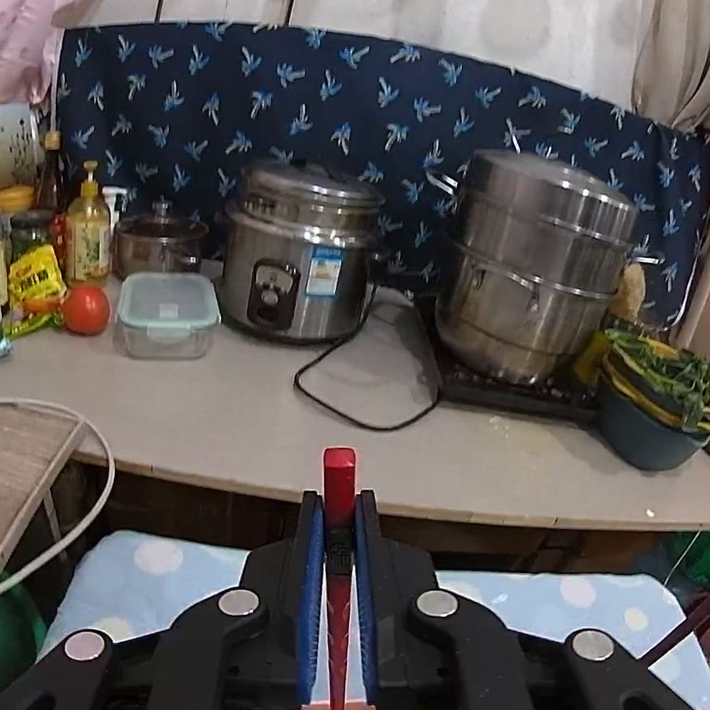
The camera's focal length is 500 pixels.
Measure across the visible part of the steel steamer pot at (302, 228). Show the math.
Actual span ≈ 22.9 cm
Edges: (227, 246), (374, 260)
Apparent span = √((374 − 227)² + (260 − 246)²) = 148 px
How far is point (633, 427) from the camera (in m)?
0.660
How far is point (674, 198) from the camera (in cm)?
85.3
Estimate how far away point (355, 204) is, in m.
0.720
